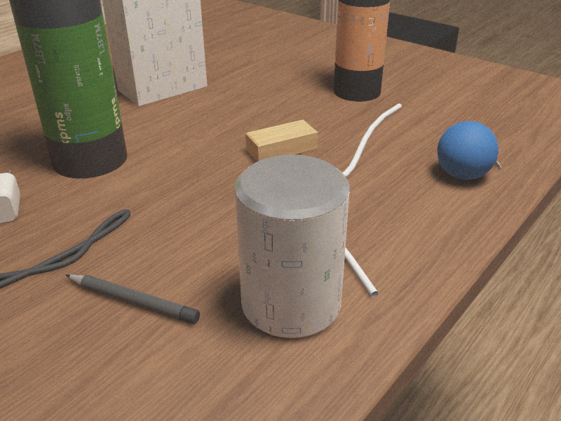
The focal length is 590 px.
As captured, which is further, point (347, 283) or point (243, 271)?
point (347, 283)

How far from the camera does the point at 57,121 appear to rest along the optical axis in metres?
0.557

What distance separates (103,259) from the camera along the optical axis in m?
0.488

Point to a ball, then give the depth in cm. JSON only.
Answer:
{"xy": [468, 150], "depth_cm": 54.9}

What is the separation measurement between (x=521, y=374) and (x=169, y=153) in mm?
1174

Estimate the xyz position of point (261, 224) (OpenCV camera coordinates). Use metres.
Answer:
(-0.012, 0.009, 0.363)

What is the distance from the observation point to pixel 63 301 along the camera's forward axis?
449mm

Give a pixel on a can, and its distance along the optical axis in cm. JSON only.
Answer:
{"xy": [292, 243], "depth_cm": 36.4}

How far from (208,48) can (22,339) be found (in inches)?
23.00

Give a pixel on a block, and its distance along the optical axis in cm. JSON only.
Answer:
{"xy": [281, 140], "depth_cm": 60.9}

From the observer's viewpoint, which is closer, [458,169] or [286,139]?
[458,169]

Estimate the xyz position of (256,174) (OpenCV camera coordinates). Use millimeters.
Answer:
(-16, -24, 388)

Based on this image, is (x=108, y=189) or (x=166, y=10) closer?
(x=108, y=189)

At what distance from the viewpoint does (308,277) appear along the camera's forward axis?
38.2 centimetres

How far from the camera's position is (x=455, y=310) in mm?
450

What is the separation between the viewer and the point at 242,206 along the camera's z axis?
1.212 feet

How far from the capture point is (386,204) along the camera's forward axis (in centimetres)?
55.2

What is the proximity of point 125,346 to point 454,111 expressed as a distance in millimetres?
485

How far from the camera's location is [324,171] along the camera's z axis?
39.0cm

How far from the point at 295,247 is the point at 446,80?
51.0 cm
